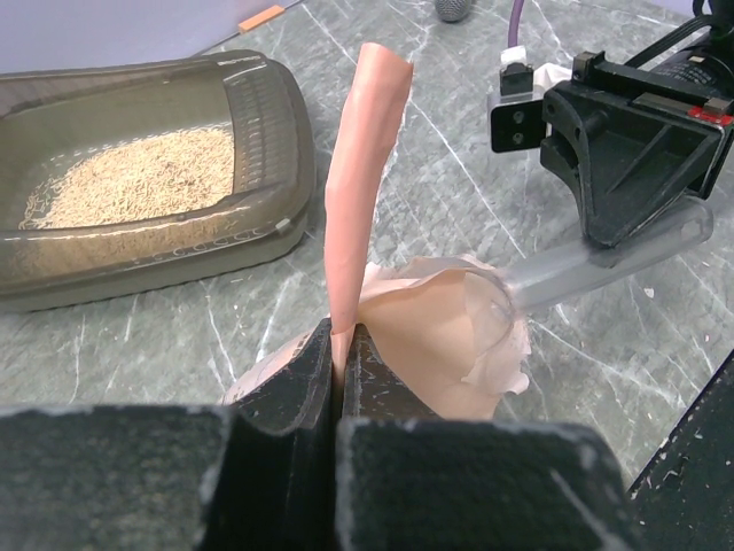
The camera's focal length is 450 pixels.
distance from camera to the point at (669, 113)? Tell me briefly.

About 235 millimetres.

Can you tell how far the point at (57, 48) is from the camera? Answer in a sentence.

It's 551 millimetres away.

Depth estimate for the point at (681, 71), please. Answer in a sentence.

I'd say 261 millimetres.

distance camera the point at (701, 204)
Tell me briefly.

Approximately 232 millimetres.

Depth of the point at (278, 386) from the viewer? Tell me briefly.

About 90 millimetres from the camera.

